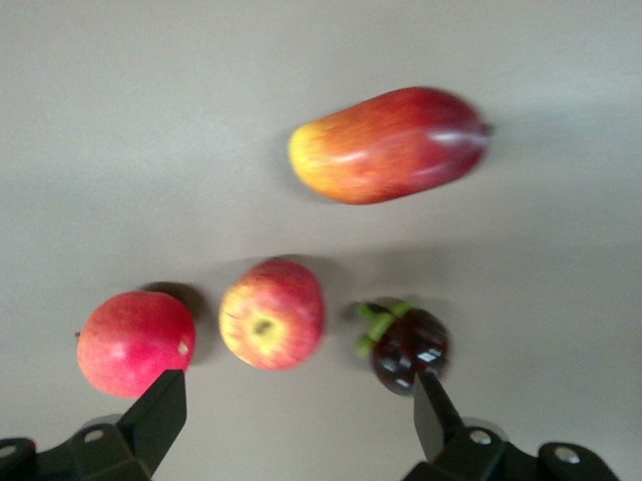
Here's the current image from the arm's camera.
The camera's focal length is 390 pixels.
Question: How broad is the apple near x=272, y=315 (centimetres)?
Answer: 7.4

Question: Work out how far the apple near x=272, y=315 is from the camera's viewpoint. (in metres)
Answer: 0.245

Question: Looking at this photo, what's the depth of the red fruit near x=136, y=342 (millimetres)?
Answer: 255

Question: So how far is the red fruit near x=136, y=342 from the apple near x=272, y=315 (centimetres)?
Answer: 9.4

